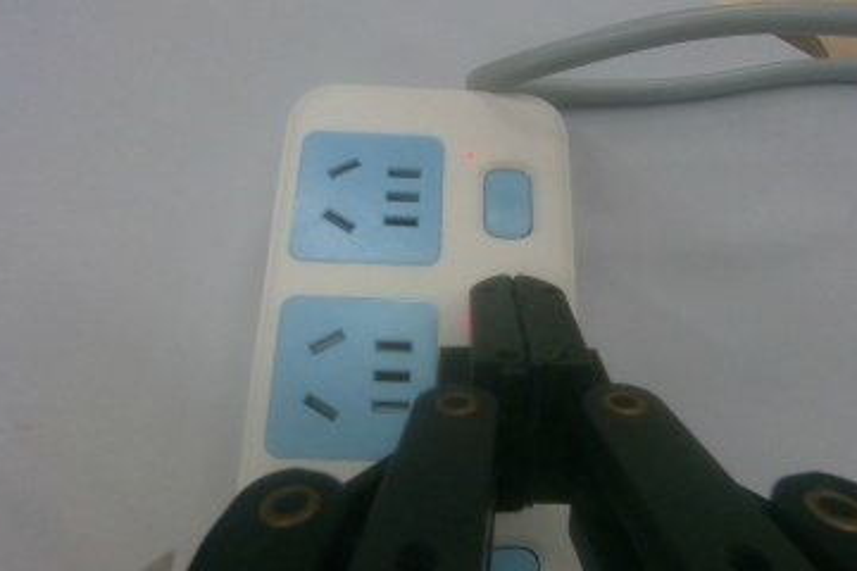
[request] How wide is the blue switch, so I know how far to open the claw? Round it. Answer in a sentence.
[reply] A grasp on the blue switch requires a jaw opening of about 0.01 metres.
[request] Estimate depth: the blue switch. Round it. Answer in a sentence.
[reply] From where the picture was taken, the blue switch is about 0.12 metres away.
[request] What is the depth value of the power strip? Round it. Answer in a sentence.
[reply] The estimated depth of the power strip from the camera is 0.12 metres.
